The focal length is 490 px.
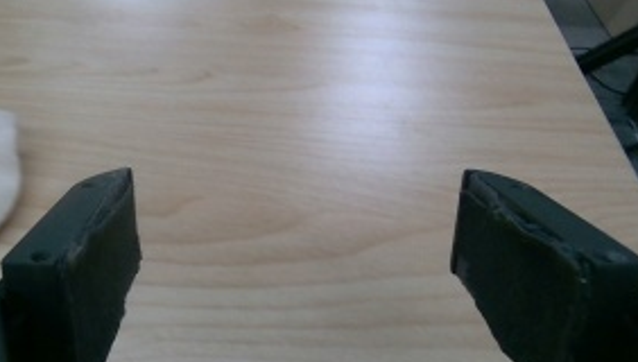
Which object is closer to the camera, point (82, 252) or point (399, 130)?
point (82, 252)

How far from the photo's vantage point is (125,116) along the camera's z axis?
0.824 ft

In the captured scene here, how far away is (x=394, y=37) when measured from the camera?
0.325 metres

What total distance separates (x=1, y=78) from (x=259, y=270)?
20.4 centimetres

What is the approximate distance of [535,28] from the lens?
0.344 m

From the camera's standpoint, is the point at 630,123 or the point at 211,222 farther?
the point at 630,123

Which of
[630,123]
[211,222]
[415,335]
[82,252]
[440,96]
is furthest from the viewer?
[630,123]

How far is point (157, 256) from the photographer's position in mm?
191

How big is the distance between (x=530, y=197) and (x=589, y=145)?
196 mm

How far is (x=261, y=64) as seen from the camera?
0.294m

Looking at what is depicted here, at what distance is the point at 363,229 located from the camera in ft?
0.690

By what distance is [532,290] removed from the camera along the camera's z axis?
8.0cm

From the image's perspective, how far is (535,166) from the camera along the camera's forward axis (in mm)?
247

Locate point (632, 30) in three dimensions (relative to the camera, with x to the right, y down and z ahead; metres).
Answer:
(0.733, -0.357, 1.252)

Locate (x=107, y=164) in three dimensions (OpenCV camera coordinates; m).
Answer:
(-0.101, -0.008, 0.225)

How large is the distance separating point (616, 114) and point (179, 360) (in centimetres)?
143.0

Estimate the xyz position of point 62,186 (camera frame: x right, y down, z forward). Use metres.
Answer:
(-0.118, 0.003, 0.213)

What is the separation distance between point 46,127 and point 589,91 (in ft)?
0.974

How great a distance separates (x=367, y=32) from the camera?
0.326 m

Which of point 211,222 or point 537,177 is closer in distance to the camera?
point 211,222

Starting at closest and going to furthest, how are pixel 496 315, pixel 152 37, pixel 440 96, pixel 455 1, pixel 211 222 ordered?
pixel 496 315 → pixel 211 222 → pixel 440 96 → pixel 152 37 → pixel 455 1

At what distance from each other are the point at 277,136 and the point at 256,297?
0.303ft

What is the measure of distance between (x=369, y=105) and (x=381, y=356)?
5.58 inches
